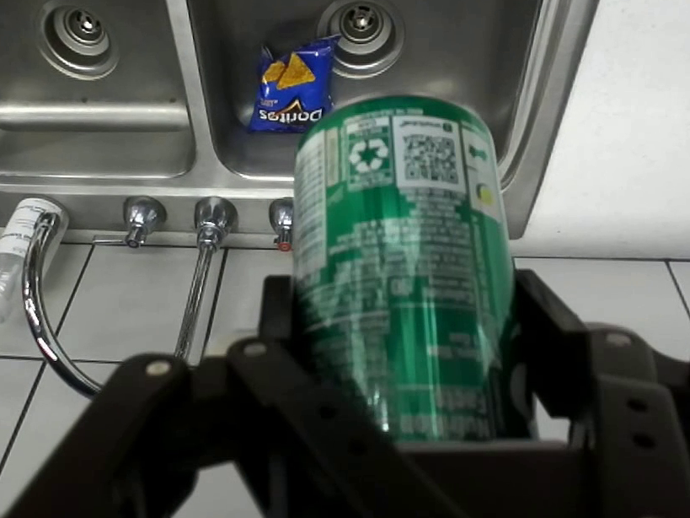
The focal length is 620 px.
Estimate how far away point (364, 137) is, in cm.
15.6
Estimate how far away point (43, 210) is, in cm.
81.8
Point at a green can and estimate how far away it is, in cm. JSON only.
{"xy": [403, 272], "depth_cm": 13.7}
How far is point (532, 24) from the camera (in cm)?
63.1
